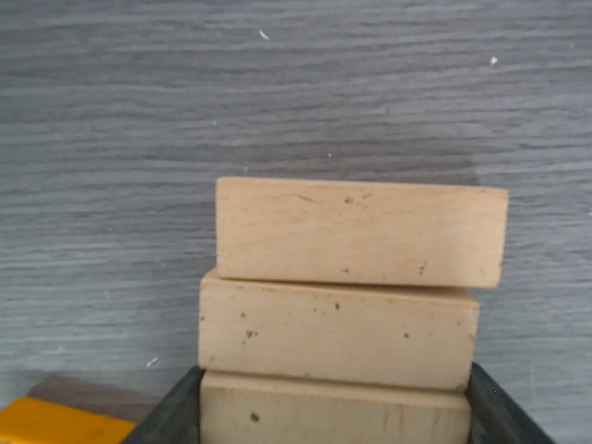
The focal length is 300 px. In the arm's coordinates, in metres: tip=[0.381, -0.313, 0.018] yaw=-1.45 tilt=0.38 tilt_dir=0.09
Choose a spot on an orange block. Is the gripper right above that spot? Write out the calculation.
Orange block: pixel (43, 443)
Where the gripper would land: (326, 386)
Error right in the image ≈ -0.081 m
Error up in the image ≈ -0.010 m
Image right, in the arm's axes = (cos(yaw), sin(yaw)) = (cos(-1.45), sin(-1.45)) = (0.121, -0.993)
Image up, in the arm's axes = (-sin(yaw), cos(yaw)) = (0.993, 0.121)
Move = error right × image right + error up × image up = -0.081 × (0.121, -0.993) + (-0.010) × (0.993, 0.121) = (-0.020, 0.079) m
Target = tip + move = (0.381, -0.313) + (-0.020, 0.079) = (0.361, -0.234) m
Distance to move = √((-0.020)² + 0.079²) = 0.081 m
Lined up (within 0.02 m)? 0.081 ≥ 0.02, so no
